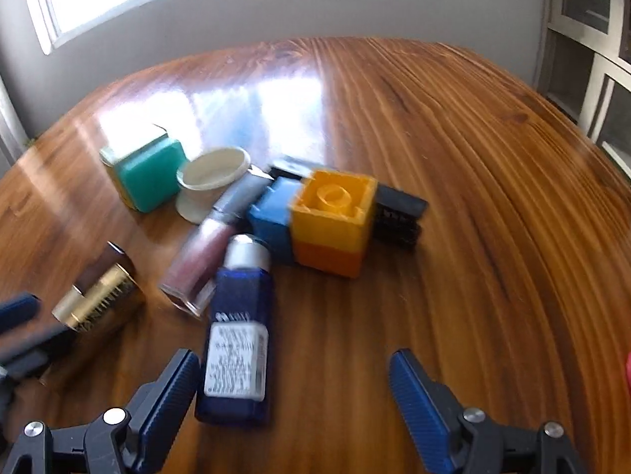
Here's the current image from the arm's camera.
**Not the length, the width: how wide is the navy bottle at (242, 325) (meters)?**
Somewhere near 0.025 m.

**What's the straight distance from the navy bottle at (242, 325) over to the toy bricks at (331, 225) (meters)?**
I get 0.054 m.

